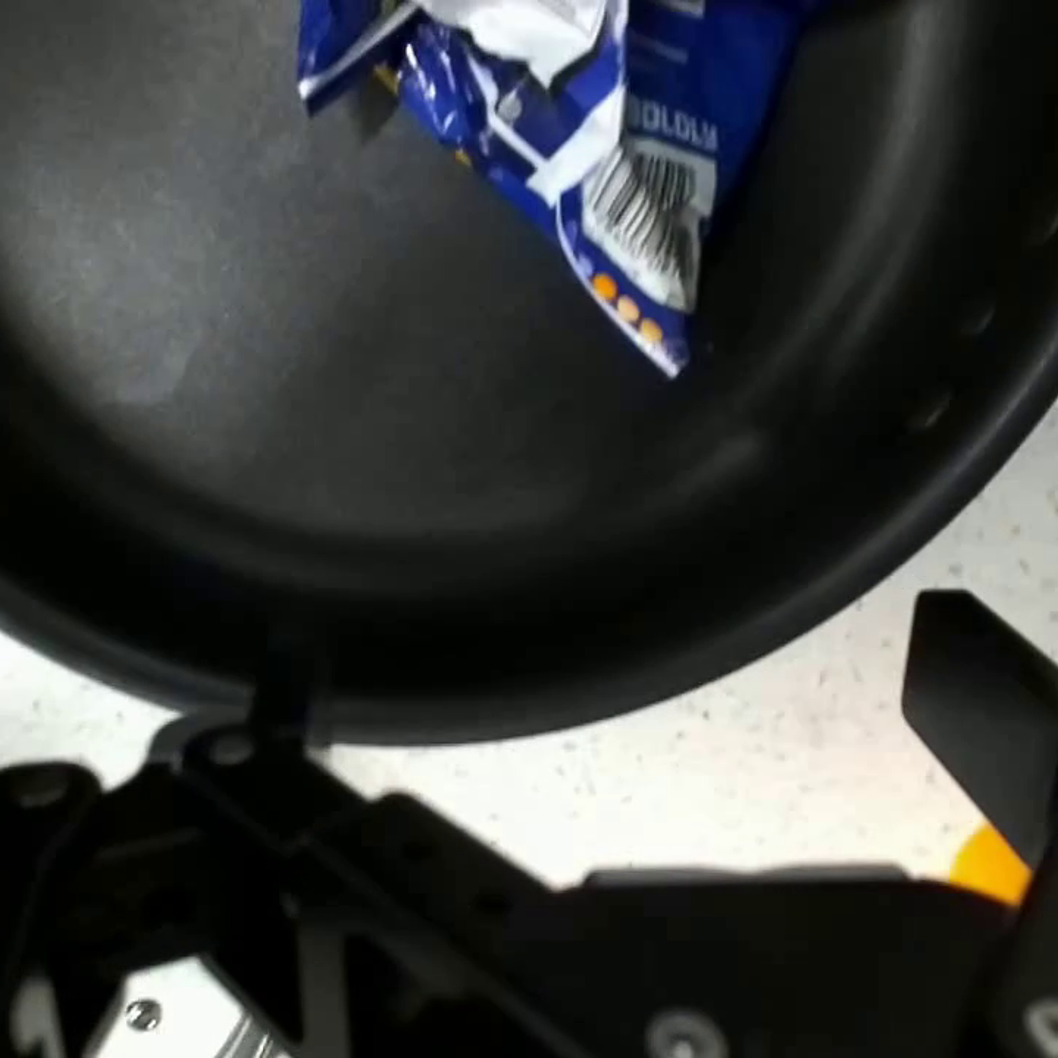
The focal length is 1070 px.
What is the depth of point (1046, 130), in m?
0.20
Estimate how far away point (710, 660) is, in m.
0.21
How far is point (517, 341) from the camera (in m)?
0.25
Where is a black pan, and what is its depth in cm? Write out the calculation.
Location: (177, 354)
Endpoints: (410, 122), (410, 739)
Apparent size = 739 - 122 = 617 px
Actual size ~ 13.5 cm
Distance from the camera = focal length * actual size / apparent size = 1070 * 13.5 / 617 = 23.4 cm
